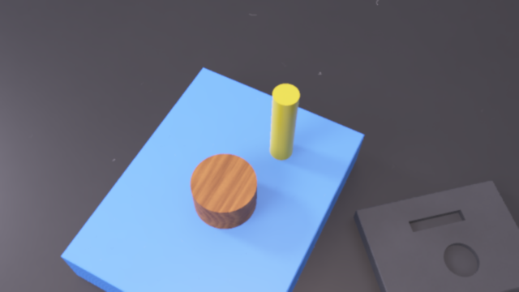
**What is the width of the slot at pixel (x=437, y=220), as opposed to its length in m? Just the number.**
0.006

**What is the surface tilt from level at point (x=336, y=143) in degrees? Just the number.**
0

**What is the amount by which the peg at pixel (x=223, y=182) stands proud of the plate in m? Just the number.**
0.019

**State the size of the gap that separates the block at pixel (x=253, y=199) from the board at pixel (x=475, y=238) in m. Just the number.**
0.012

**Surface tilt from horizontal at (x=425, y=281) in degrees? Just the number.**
0

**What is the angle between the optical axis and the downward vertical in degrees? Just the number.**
32

